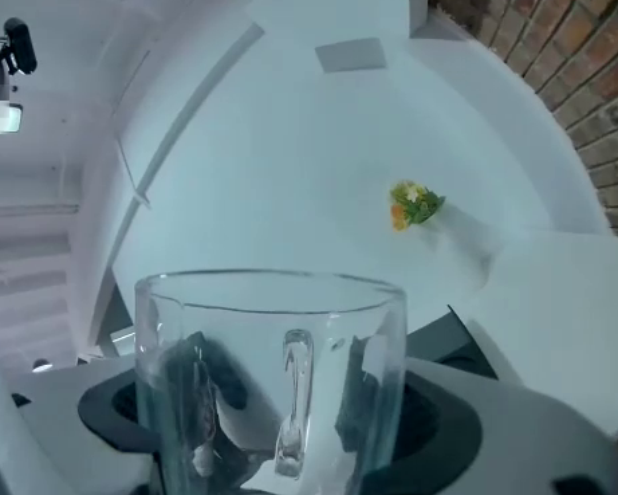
(1) Estimate how far from the lens pixel column 337, row 191 is. Tell me briefly.
Solution: About 0.680 m from the camera.
(2) I'm trying to figure out if pixel column 323, row 130 or pixel column 184, row 263 is closer to the camera. Which? Answer in a sentence.
Solution: Pixel column 323, row 130 is closest.
(3) Guess how far pixel column 149, row 114 is from the lens. Answer in a sentence.
Solution: The camera is 0.922 m from pixel column 149, row 114.
(4) Work out how far pixel column 156, row 144 is from pixel column 184, row 263. Answer in a sentence.
Solution: It's about 0.748 m.
